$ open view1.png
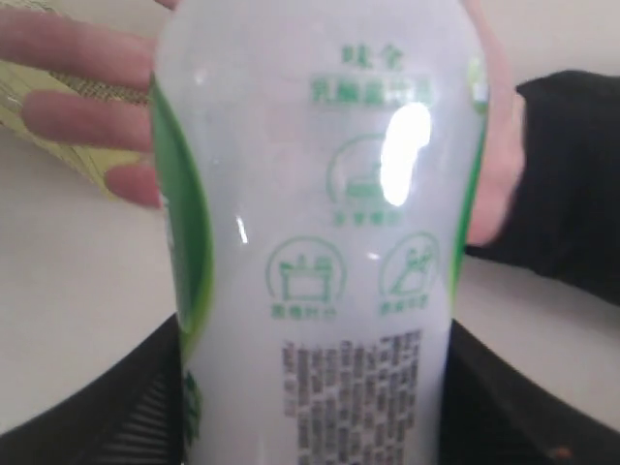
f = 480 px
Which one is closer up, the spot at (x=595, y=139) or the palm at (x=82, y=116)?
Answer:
palm at (x=82, y=116)
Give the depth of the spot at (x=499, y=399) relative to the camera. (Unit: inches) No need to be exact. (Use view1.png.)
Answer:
3
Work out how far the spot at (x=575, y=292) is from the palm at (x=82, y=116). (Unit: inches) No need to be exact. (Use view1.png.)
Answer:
10
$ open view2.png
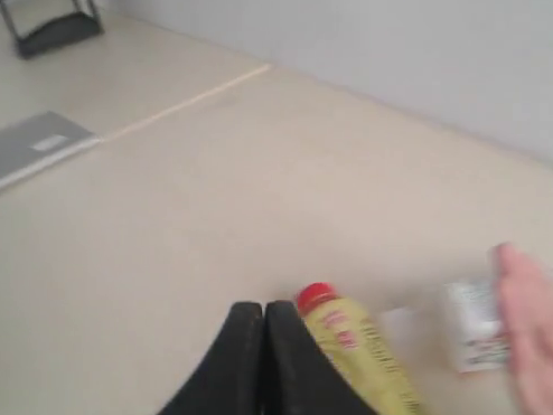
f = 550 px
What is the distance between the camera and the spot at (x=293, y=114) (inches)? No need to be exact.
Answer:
36
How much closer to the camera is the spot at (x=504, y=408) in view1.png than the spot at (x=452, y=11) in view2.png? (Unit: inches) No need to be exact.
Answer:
24
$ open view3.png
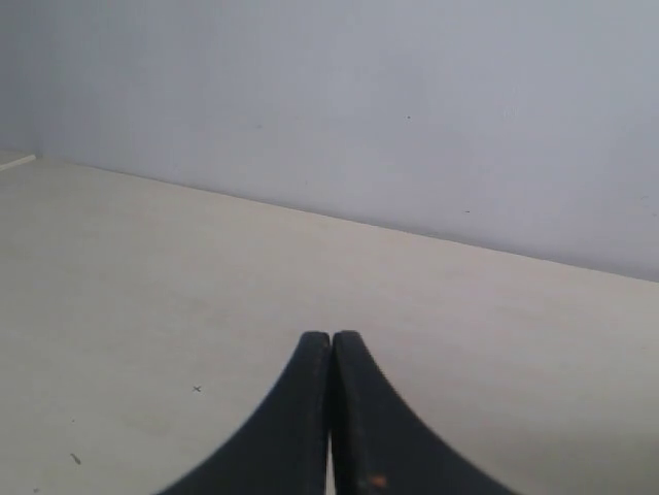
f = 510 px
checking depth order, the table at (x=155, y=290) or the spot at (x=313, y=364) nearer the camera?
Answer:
spot at (x=313, y=364)
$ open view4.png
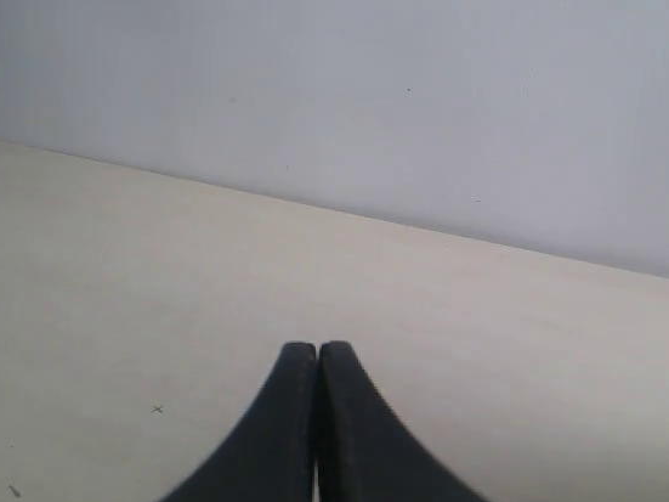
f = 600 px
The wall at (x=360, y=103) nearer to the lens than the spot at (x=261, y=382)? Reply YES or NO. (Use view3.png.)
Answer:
NO
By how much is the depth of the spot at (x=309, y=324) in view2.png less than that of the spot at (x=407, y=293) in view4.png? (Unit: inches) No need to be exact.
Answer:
6
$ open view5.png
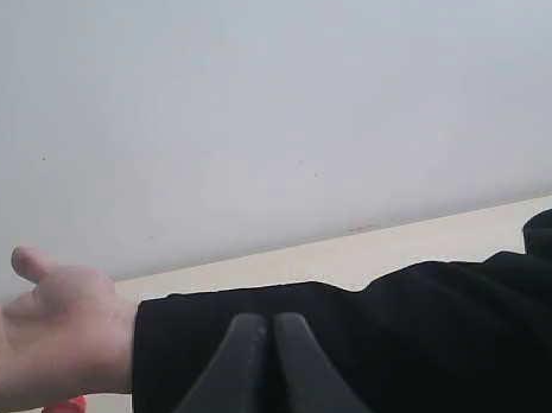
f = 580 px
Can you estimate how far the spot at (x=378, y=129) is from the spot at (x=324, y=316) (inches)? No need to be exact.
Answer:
17
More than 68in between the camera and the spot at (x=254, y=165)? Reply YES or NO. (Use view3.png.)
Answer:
NO
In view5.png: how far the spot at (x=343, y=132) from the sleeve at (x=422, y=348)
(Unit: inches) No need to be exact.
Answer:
17
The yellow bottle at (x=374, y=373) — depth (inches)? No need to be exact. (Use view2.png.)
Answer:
16
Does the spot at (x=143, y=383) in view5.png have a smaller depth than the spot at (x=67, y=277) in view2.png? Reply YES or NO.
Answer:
YES
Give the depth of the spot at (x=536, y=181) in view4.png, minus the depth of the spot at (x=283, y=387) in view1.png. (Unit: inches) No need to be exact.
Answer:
23
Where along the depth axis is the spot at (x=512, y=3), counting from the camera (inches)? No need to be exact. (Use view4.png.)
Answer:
23
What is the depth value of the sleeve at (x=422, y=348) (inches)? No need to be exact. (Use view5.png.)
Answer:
11
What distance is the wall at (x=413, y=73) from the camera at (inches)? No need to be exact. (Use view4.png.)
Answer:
26
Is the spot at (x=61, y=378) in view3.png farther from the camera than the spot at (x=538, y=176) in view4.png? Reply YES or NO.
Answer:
NO
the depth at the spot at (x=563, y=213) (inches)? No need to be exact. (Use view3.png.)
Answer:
26
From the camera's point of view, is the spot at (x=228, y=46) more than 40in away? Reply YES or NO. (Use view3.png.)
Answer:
NO
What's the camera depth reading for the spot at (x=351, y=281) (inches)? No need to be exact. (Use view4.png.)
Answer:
25
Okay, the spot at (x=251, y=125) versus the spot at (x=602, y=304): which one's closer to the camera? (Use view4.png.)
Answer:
spot at (x=602, y=304)
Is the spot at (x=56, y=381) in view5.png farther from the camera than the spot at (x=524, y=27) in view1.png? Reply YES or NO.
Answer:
YES
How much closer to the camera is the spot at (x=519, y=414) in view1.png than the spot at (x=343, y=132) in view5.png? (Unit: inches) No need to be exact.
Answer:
24
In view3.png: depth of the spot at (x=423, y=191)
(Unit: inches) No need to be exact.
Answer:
28
